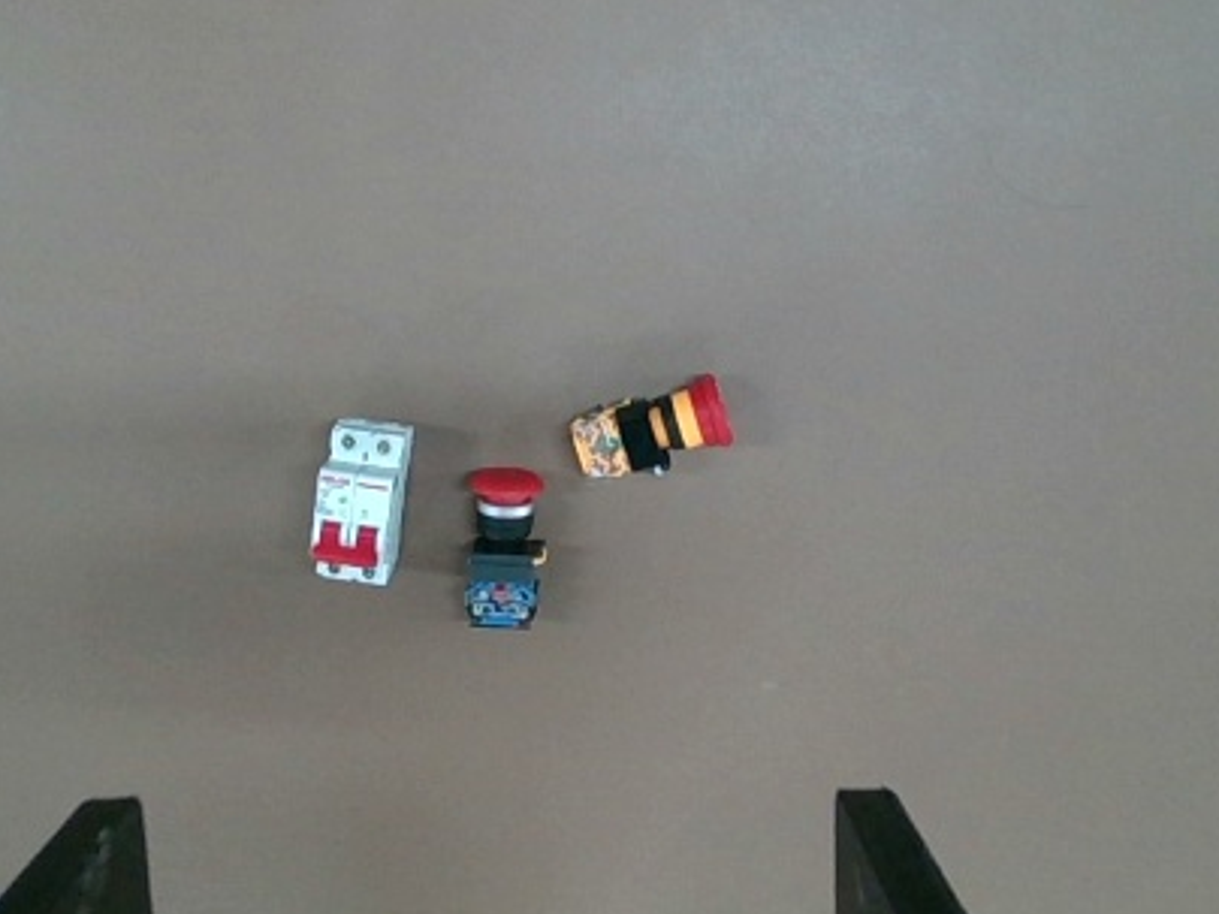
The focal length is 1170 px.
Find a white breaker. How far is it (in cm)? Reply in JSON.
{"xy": [363, 502], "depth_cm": 55.5}
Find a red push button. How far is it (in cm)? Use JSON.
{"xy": [505, 538], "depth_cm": 59.5}
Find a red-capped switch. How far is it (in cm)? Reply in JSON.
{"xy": [653, 429], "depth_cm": 58.3}
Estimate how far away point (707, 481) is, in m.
0.610
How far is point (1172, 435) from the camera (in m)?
0.597
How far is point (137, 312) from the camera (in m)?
0.609
